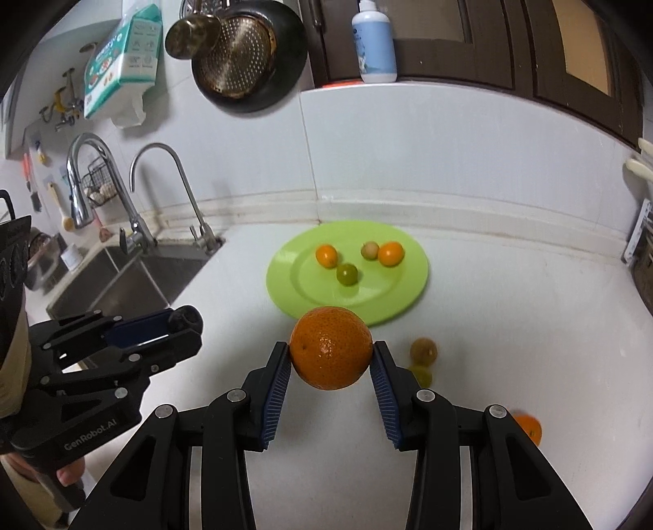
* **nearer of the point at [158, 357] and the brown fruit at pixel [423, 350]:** The point at [158, 357].
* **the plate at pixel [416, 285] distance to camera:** 0.290 meters.
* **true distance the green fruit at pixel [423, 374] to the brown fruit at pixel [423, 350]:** 0.027 meters.
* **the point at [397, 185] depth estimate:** 0.396 meters.
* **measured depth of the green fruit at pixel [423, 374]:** 0.202 meters.
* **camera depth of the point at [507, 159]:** 0.295 meters.
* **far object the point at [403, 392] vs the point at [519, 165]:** The point at [519, 165].
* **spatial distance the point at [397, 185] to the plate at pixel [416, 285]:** 0.198 meters.
